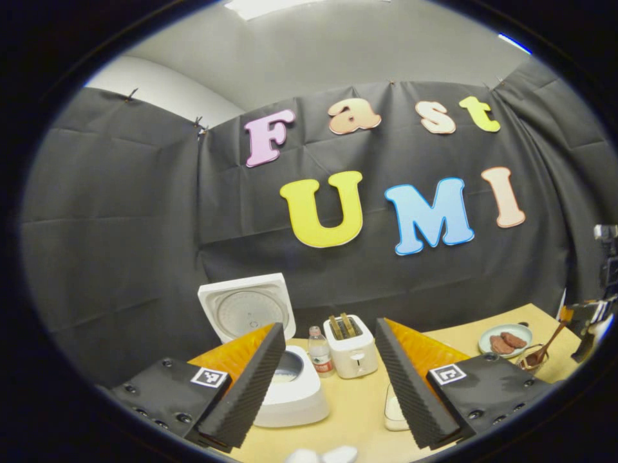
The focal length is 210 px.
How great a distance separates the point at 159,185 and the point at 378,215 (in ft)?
3.570

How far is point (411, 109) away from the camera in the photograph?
75.7 centimetres

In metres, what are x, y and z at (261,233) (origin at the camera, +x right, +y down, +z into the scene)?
(-0.228, 0.008, 0.955)

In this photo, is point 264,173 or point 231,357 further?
point 264,173

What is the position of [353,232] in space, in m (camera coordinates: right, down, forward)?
(0.181, 0.004, 0.829)

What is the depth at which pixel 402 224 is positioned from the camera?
2.551ft

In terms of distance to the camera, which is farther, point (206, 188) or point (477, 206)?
point (206, 188)

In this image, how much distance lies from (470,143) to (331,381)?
1.264 metres

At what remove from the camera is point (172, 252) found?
0.859 metres

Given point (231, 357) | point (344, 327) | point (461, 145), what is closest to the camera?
point (231, 357)

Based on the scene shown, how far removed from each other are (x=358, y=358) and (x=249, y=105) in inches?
143.04

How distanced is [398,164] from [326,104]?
565 mm

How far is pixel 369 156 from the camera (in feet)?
2.697

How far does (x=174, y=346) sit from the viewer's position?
2.146ft

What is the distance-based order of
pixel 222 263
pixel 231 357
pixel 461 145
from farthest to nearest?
1. pixel 222 263
2. pixel 461 145
3. pixel 231 357

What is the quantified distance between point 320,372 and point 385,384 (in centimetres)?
22.2

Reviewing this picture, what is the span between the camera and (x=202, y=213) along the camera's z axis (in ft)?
3.497

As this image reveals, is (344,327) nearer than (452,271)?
Yes

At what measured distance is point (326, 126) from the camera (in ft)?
2.960

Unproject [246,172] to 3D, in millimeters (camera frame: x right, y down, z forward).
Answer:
(-332, -350, 1010)

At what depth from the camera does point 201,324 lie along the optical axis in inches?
34.18

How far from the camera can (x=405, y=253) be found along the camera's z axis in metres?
0.775

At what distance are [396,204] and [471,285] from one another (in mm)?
544
